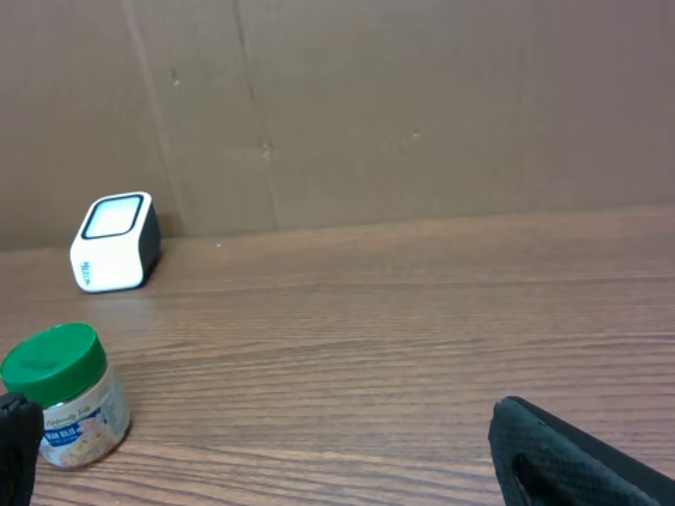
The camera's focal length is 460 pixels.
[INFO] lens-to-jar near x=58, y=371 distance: 29.4 centimeters
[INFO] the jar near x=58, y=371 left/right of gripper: left
